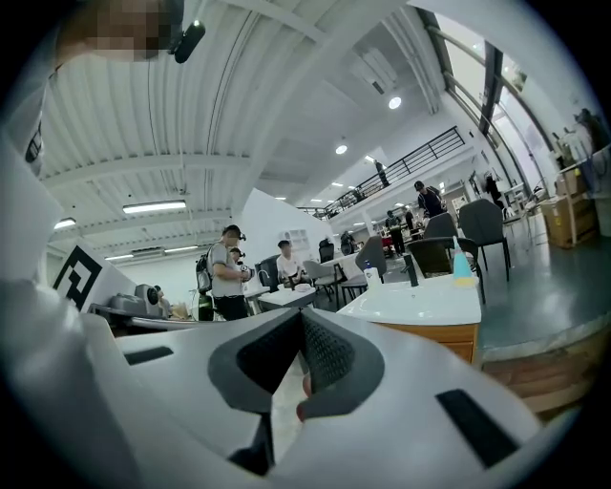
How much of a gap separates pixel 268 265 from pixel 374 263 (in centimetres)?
211.7

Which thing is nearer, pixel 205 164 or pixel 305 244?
pixel 205 164

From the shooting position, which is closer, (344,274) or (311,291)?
(311,291)

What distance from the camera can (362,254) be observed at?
1178 millimetres

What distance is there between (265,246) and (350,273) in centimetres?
253.6

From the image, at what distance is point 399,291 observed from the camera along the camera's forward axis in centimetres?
67.8

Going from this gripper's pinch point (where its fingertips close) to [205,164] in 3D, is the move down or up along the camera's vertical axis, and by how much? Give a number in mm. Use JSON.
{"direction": "up", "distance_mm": 1109}

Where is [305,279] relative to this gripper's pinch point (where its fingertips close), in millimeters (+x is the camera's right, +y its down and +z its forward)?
(31, 577, 2187)

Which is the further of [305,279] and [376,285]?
[305,279]

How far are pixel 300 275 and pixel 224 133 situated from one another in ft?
7.712

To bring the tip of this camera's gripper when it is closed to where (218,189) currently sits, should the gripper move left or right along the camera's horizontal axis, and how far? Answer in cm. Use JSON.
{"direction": "left", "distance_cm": 174.3}

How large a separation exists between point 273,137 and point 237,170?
1.045 m

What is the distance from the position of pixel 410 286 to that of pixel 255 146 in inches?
91.80

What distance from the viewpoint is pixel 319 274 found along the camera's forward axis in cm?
185.7

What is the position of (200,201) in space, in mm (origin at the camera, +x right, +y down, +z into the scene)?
(-2289, -867, 2709)

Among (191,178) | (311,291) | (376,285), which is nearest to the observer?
(376,285)

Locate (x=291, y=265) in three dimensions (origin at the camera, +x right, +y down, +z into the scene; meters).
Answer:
(-0.219, 0.434, 2.432)

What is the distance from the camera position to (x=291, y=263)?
2.447 meters

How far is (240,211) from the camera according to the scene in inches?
129.70

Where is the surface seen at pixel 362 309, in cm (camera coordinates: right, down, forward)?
(28.5, 34.3, 64.5)

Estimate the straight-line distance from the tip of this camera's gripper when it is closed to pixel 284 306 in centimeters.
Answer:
120.6

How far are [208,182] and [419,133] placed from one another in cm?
702.8

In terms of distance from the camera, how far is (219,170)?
2085 mm

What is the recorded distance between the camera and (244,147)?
1827mm

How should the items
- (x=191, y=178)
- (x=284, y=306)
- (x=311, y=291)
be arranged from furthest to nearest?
(x=191, y=178) > (x=311, y=291) > (x=284, y=306)

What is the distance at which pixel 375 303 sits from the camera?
0.667 m

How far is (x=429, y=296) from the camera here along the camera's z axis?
502mm
